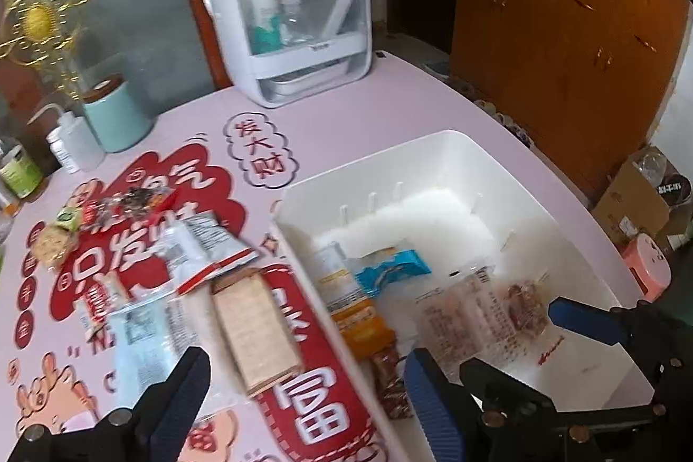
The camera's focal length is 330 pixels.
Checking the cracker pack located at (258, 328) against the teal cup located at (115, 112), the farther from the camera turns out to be the teal cup.
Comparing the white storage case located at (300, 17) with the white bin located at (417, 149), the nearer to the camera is the white bin.
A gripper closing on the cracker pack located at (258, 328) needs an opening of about 6.2 cm.
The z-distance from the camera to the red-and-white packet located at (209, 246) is 33.8 cm.
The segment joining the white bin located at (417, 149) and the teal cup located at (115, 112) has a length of 51.1 cm.
